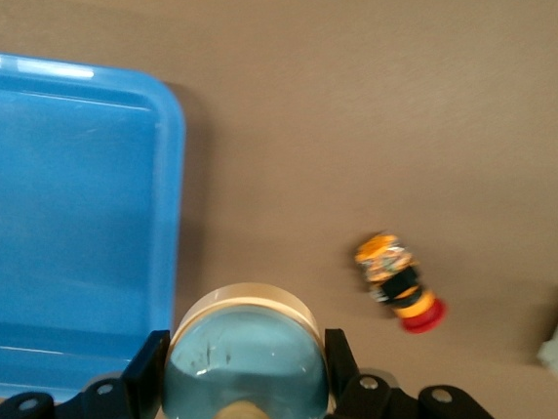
So which is further, the bell or the orange-red button?
orange-red button

What does the orange-red button measure across in centimeters?
4.0

Actual length of the orange-red button, please. Measure in centimeters.
8.3

